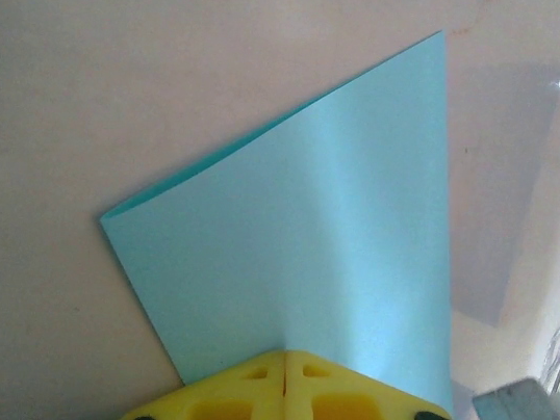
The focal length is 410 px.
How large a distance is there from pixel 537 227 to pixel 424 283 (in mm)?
127

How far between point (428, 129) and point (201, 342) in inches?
3.25

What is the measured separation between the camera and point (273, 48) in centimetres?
7.1

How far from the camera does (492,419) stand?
0.131 m

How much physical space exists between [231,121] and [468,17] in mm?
86

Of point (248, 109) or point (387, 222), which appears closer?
point (248, 109)

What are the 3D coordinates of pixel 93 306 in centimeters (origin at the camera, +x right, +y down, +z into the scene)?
(-2.8, 1.4, 6.0)

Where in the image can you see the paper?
(319, 252)

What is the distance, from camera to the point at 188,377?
0.076 m

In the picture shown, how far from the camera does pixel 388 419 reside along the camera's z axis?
6.1cm

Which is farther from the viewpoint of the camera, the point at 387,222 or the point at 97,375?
the point at 387,222

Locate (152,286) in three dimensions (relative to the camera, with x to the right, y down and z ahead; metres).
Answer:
(-0.021, 0.012, 0.066)

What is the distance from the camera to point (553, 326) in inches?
12.97

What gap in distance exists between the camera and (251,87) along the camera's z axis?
2.76 inches

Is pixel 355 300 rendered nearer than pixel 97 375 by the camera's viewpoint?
No

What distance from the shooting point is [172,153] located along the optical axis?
0.063 metres

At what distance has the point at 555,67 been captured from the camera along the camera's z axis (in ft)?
0.577

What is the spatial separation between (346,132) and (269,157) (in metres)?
0.023
